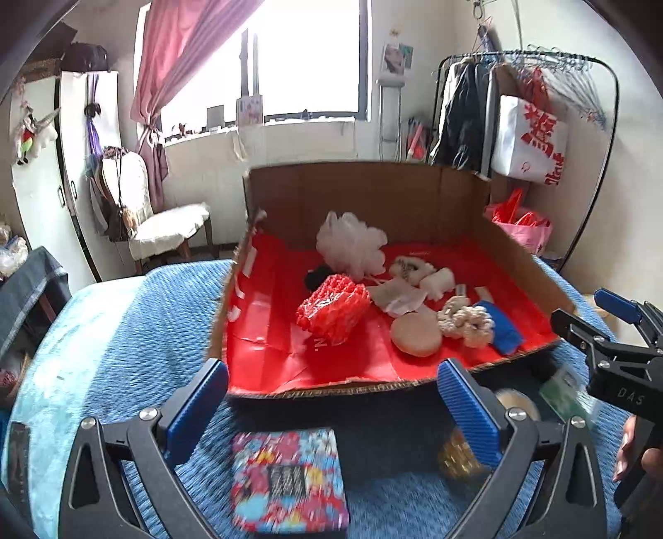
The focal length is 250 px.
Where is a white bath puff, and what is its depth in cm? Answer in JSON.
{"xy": [352, 245], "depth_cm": 29.4}
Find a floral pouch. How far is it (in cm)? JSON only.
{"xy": [287, 481], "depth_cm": 11.7}
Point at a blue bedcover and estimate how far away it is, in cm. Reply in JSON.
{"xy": [124, 339], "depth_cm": 23.5}
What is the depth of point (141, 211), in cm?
130.8
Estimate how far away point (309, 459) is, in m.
0.130
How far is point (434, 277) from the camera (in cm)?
29.4
